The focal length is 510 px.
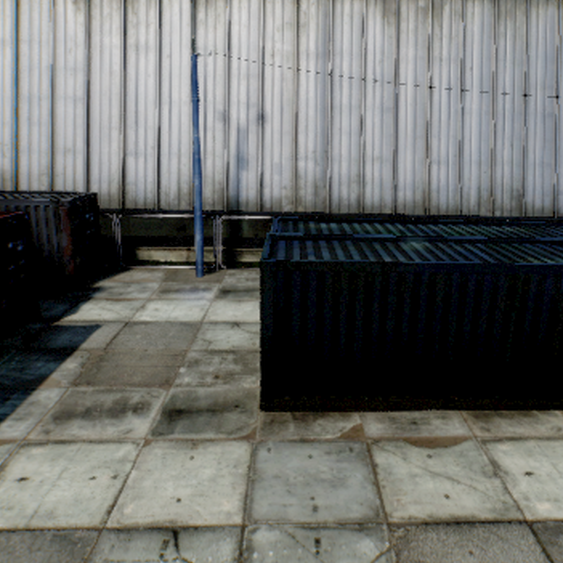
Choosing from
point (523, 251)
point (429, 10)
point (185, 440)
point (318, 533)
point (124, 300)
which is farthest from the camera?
point (429, 10)

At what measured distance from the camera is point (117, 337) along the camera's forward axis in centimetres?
1375

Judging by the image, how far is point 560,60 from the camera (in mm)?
21470

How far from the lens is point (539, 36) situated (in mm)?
21435

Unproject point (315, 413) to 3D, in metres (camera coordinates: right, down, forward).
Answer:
(0.68, 2.54, 10.02)

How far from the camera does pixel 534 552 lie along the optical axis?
6.59m

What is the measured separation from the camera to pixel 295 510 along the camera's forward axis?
7458mm

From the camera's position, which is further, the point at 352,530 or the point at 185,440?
the point at 185,440

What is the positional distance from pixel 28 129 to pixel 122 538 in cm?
1975

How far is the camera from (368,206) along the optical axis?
22.0 metres

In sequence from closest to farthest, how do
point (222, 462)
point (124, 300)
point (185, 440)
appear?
point (222, 462) → point (185, 440) → point (124, 300)

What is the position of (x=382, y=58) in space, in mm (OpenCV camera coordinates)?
(4402, -9663, 21617)

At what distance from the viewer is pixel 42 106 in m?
22.0

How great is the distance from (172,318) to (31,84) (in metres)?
13.6

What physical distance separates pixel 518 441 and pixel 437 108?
54.6 ft

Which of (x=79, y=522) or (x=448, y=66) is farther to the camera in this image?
(x=448, y=66)

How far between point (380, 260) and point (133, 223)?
15.0 meters

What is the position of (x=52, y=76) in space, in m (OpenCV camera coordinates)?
(-9.42, -8.54, 21.81)

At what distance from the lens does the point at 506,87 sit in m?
21.6

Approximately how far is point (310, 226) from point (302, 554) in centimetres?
833

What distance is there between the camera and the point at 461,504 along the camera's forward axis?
749 centimetres

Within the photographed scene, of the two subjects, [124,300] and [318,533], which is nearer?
[318,533]

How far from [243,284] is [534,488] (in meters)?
12.4
